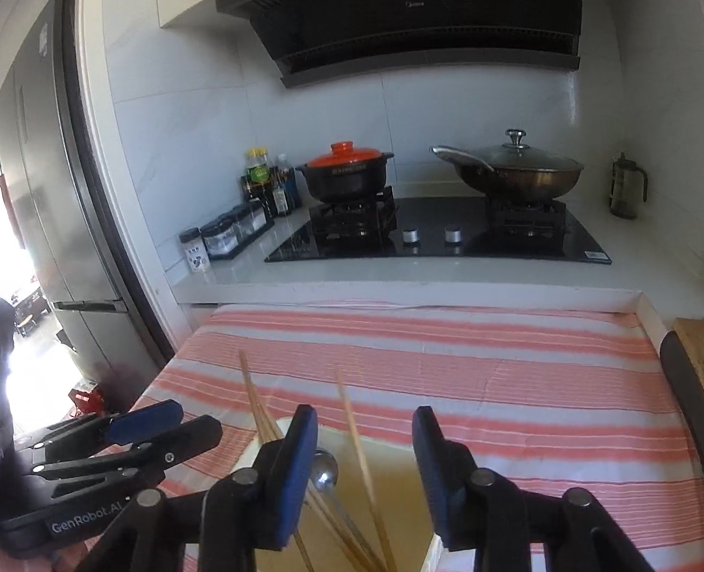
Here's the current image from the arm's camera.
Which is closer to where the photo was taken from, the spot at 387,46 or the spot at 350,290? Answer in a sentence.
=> Of the spot at 387,46 and the spot at 350,290, the shallower in depth is the spot at 350,290.
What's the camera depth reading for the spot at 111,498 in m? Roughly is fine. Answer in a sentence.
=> The spot at 111,498 is at a depth of 0.08 metres.
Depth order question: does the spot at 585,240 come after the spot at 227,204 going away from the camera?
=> nope
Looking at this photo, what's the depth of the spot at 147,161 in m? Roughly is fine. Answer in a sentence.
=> The picture puts the spot at 147,161 at a depth of 0.67 metres.
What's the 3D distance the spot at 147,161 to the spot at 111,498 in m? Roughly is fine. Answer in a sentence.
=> The straight-line distance between the spot at 147,161 and the spot at 111,498 is 0.82 metres.
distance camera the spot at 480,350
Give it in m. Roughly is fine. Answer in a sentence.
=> Looking through the camera, the spot at 480,350 is about 0.46 metres away.
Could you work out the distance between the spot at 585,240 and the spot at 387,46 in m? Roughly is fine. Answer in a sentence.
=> Measured in 3D, the distance from the spot at 585,240 to the spot at 387,46 is 0.73 metres.
